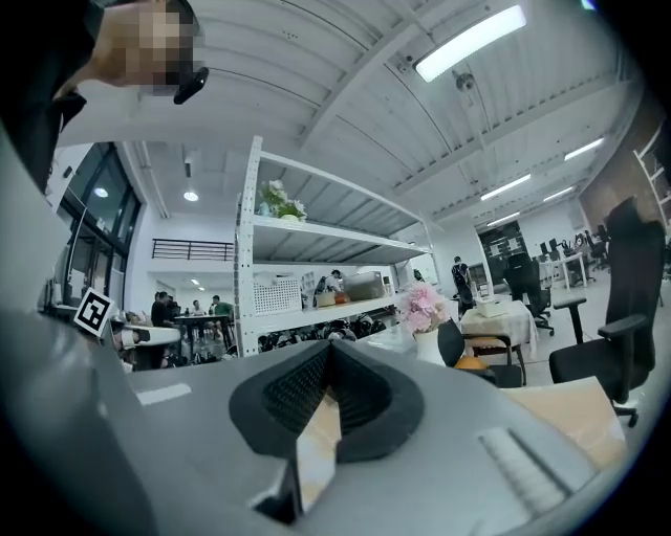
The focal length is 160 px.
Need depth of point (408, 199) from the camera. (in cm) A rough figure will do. 307 cm
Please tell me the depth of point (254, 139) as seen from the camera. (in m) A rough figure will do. 0.71 m
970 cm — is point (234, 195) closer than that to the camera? yes
